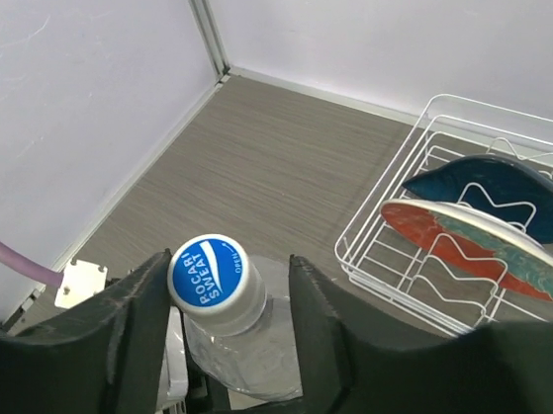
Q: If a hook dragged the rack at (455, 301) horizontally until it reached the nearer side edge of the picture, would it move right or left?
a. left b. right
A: b.
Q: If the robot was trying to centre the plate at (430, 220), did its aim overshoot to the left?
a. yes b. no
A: a.
